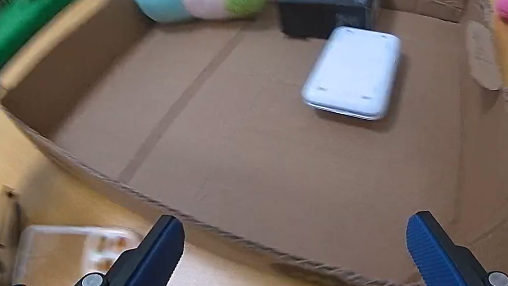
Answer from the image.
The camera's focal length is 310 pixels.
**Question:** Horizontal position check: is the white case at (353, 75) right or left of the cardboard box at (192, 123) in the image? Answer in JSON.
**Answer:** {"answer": "right"}

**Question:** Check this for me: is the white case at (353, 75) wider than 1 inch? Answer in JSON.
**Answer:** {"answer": true}

